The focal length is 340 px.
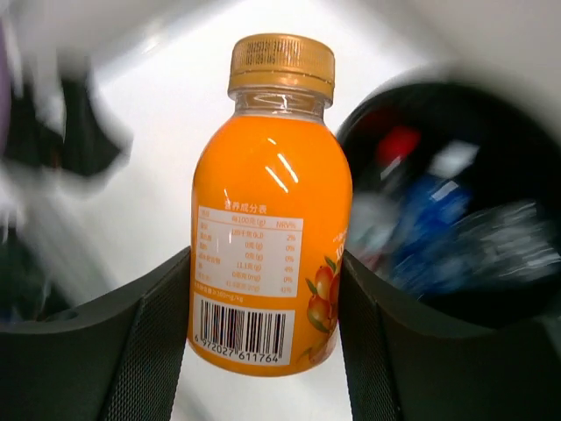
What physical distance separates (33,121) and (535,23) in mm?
633

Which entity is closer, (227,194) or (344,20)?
(227,194)

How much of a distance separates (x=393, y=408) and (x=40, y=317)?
1.848ft

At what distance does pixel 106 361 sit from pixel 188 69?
2.178 ft

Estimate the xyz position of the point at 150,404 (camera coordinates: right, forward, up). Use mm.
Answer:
(-36, 94, -52)

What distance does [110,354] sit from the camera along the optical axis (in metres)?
0.072

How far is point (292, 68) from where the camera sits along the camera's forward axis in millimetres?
111

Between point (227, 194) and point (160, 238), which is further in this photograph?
point (160, 238)

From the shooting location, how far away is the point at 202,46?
659 mm

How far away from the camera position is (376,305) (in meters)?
0.086

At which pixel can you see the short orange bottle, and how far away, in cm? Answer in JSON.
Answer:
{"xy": [267, 228], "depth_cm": 10.5}

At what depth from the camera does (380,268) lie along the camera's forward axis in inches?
16.89

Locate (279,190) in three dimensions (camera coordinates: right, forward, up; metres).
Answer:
(0.000, 0.105, 0.008)

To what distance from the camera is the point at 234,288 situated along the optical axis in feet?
0.354

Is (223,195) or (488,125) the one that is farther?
(488,125)

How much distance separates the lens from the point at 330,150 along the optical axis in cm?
11.8

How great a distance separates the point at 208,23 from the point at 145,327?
725mm

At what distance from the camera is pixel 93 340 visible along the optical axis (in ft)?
0.215

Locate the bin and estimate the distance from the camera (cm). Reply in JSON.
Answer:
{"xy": [491, 101], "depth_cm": 31.6}
